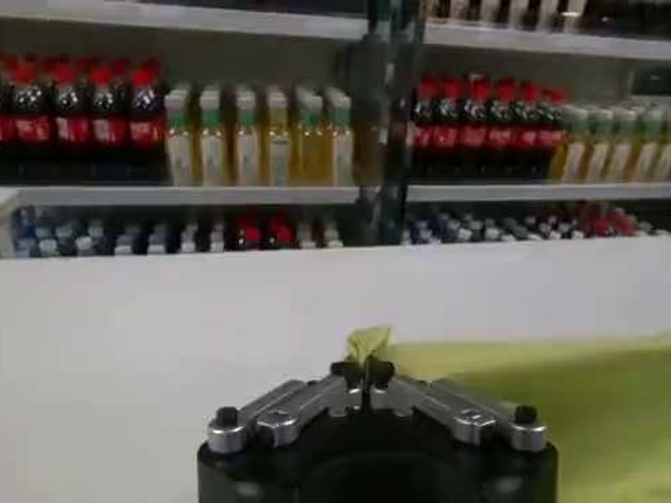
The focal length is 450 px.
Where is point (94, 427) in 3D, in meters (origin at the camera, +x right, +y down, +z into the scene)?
(-0.154, 0.113, 0.286)

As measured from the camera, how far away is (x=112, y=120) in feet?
3.01

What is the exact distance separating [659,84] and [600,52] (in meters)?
0.45

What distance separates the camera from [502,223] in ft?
4.42

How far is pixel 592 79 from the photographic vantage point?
144.3cm

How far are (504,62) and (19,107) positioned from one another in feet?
4.06

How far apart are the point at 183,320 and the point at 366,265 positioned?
0.722ft

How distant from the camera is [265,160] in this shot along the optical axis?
1.02 metres

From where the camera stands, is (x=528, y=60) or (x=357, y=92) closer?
(x=357, y=92)

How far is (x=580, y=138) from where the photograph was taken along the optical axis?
1154 mm

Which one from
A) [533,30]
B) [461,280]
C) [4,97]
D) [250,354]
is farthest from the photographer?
[533,30]

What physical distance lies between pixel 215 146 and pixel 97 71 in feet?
0.89

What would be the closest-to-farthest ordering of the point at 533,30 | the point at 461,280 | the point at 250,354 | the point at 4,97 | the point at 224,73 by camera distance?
1. the point at 250,354
2. the point at 461,280
3. the point at 4,97
4. the point at 533,30
5. the point at 224,73

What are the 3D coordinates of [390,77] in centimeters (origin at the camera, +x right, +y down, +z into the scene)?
(10.8, -34.6, 89.9)

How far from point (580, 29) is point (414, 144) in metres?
0.50

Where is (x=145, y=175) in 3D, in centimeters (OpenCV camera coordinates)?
(-41.3, -16.5, 97.9)

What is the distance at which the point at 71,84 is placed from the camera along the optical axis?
900mm

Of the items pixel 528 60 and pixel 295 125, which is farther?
pixel 528 60

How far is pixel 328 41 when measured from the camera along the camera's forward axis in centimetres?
122.1

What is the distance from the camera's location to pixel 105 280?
459mm

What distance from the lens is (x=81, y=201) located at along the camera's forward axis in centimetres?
94.2

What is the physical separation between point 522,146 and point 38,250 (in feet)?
3.90

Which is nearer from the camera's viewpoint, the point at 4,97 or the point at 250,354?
the point at 250,354
